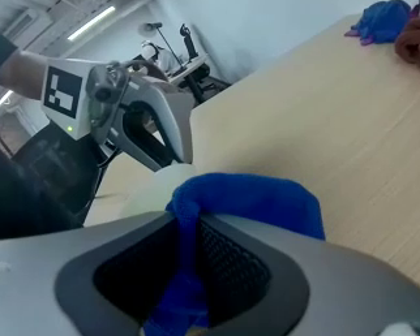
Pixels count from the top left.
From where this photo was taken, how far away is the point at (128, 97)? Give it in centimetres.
19.3 cm

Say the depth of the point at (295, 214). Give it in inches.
5.1 in

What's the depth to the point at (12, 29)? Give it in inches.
87.5 in

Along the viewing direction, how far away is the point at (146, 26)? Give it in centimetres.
130.7 cm

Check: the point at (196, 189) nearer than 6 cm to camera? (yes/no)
no

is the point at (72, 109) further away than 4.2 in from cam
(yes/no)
yes

